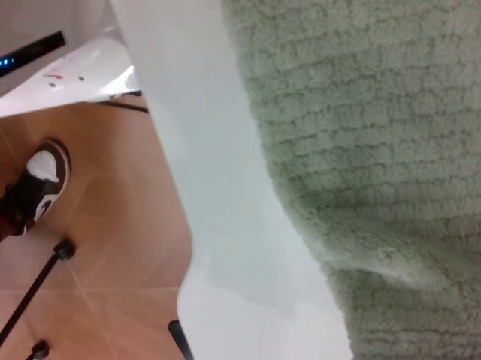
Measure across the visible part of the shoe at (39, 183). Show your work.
Actual span ≈ 23.2 cm
Edges: (10, 222), (65, 150)
Span in the image = √((65 − 10)² + (222 − 150)²) = 91 px
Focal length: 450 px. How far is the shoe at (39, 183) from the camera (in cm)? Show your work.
Depth = focal length × actual span ÷ span in the image = 450 × 23.2 ÷ 91 = 114.7 cm
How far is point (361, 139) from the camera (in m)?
0.163
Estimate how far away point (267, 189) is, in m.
0.185
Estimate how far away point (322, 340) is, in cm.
22.4
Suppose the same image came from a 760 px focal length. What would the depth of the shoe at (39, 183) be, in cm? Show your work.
Depth = focal length × actual span ÷ span in the image = 760 × 23.2 ÷ 91 = 193.8 cm
